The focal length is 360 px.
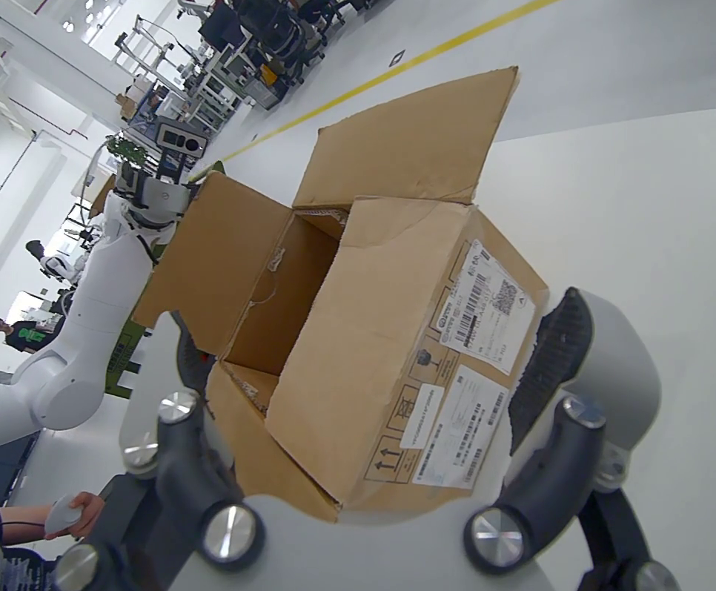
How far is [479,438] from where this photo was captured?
31.2 cm

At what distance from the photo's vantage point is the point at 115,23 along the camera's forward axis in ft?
17.035

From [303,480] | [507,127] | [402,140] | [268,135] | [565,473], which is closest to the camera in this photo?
[565,473]

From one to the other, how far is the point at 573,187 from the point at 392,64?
2487 mm

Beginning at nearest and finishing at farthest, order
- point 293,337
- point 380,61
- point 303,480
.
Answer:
point 303,480 → point 293,337 → point 380,61

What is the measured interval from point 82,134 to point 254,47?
361.4 cm

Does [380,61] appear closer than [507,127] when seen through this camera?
No

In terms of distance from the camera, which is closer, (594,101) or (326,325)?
(326,325)

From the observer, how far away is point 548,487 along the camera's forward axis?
0.061 metres

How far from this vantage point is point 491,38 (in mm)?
1691

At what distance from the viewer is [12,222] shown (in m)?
4.925

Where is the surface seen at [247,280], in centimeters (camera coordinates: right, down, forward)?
(-15.4, -2.0, 49.1)

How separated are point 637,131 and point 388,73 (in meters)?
2.428

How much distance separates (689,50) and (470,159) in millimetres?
1320

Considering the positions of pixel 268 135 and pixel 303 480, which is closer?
pixel 303 480

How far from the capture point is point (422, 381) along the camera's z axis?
25.4 cm

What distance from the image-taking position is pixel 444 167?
283mm

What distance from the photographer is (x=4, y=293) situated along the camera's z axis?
454.3cm

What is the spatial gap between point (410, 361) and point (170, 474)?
19.0 centimetres

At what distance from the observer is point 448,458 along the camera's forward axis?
0.946 feet

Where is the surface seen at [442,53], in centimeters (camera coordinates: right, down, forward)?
(48.1, -141.3, 196.6)

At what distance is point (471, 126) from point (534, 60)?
5.143 ft

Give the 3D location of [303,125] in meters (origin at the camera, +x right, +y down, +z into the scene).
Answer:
(-0.501, -1.493, 3.090)
